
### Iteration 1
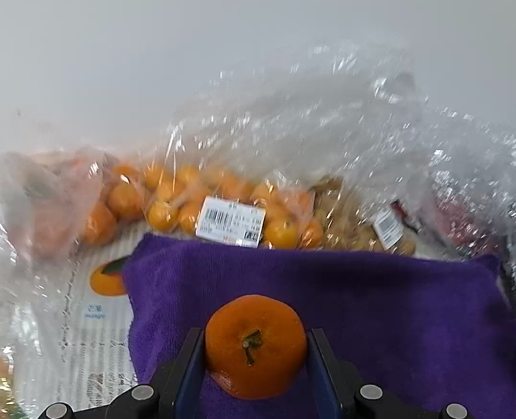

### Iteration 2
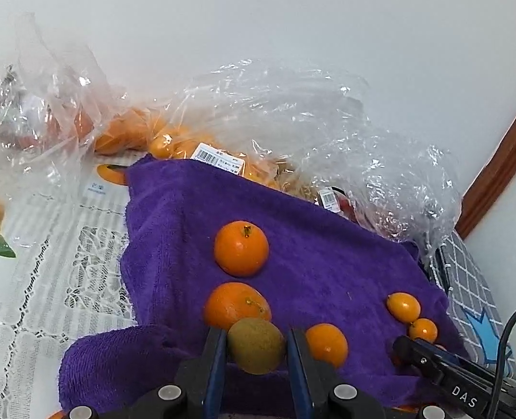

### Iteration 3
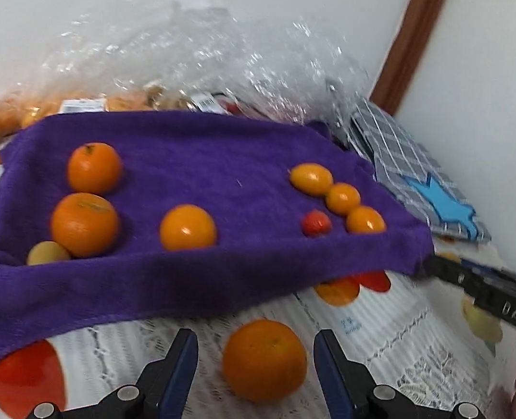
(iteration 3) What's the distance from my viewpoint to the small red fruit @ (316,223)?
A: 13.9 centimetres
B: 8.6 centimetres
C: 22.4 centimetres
C
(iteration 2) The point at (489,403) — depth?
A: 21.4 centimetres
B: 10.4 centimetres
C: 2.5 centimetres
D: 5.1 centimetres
B
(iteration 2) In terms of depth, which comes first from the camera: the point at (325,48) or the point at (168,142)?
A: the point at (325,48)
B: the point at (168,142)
B
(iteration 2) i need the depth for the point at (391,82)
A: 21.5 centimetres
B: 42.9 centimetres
B
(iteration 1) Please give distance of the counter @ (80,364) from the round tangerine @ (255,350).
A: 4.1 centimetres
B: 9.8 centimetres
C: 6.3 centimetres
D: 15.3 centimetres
D
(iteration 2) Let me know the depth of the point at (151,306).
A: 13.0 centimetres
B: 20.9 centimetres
A
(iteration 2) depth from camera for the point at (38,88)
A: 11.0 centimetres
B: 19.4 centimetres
B
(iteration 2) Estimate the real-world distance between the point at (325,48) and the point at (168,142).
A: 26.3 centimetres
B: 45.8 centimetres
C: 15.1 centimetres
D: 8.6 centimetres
A
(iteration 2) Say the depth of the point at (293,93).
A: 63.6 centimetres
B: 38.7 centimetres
B
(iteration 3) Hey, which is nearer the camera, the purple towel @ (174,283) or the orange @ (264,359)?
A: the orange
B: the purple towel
A
